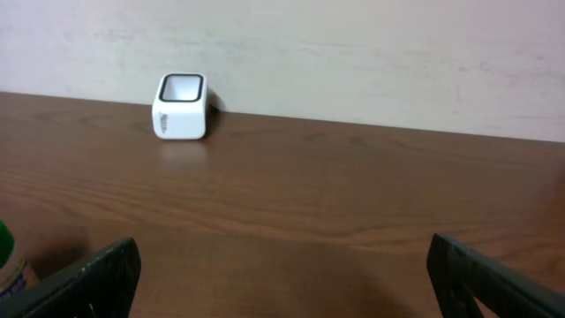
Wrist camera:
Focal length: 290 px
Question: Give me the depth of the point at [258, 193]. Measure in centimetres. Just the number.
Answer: 38.1

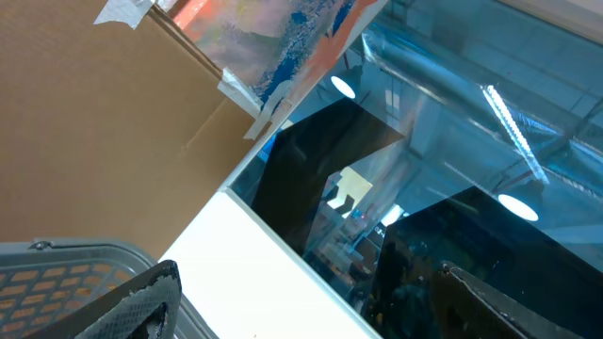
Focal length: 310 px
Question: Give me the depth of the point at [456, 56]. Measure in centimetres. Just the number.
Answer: 229.5

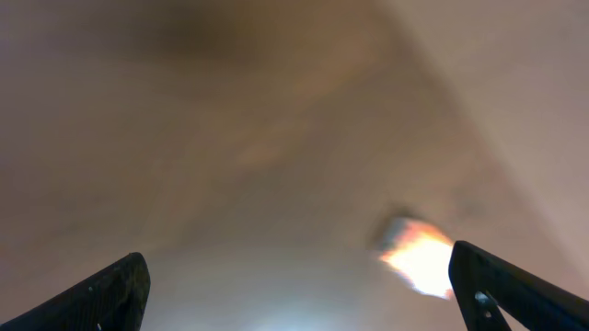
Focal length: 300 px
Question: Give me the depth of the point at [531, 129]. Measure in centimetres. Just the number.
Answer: 32.9

